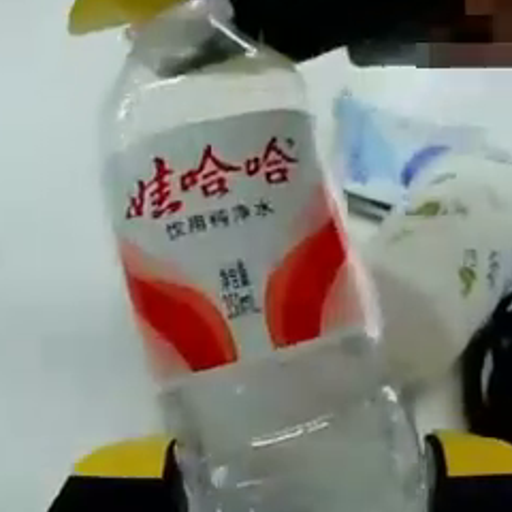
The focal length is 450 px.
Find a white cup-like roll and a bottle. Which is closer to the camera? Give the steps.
White cup-like roll: at (446, 254), depth ≈ 14.3 cm
Bottle: at (252, 301), depth ≈ 9.8 cm
Depths: 9.8 < 14.3
Answer: bottle
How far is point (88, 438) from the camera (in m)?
0.131
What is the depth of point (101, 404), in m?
0.141
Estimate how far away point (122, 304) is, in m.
0.175
